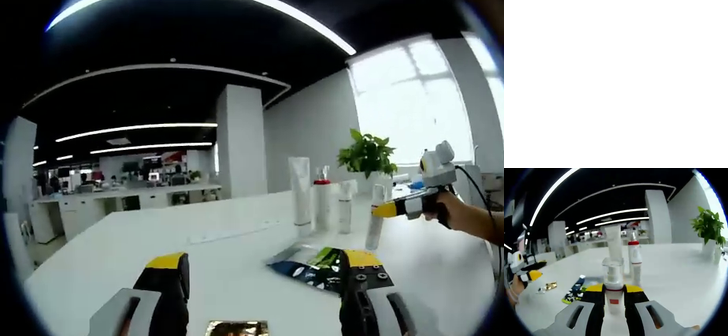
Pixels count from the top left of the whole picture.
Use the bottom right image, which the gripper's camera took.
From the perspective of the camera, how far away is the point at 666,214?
197.1 centimetres

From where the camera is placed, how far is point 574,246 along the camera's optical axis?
319.4cm

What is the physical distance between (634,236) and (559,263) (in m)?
0.691

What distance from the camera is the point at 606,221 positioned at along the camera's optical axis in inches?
176.91

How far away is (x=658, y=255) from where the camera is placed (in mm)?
497

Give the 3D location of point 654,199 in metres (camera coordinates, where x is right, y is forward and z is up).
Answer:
(1.433, 1.894, 1.921)

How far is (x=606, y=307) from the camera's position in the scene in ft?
0.484

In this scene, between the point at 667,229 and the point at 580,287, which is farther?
the point at 667,229

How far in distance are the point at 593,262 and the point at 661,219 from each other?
2716mm

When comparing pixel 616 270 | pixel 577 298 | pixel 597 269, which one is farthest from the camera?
pixel 597 269

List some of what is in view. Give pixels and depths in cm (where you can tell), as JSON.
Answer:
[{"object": "tall white tube", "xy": [614, 243], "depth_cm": 26.1}, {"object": "dark sachet", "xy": [575, 292], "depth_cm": 19.4}, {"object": "red-collared spray bottle", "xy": [635, 259], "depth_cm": 18.1}, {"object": "clear-capped white bottle", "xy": [613, 283]}, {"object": "gold foil sachet", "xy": [549, 286]}, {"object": "plant", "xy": [709, 227]}]

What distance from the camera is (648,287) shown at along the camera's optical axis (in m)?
0.203

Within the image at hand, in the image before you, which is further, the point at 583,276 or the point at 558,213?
the point at 558,213

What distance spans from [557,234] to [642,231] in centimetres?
495.1

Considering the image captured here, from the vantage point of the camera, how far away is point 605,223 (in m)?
4.526

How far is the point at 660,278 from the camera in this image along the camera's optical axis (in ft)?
0.777

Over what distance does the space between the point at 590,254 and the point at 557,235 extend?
406.0 cm

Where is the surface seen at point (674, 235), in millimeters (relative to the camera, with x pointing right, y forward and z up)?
(2504, 2310, 680)
